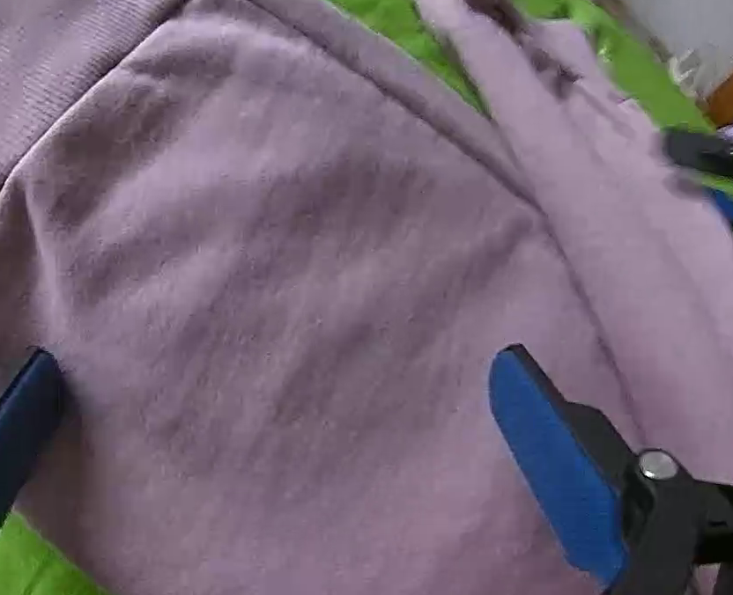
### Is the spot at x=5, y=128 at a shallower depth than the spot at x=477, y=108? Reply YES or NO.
YES.

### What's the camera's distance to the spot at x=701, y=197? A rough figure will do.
21 cm.

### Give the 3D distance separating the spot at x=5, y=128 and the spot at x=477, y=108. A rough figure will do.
15 cm.

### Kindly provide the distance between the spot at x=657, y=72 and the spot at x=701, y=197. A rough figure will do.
26 cm.

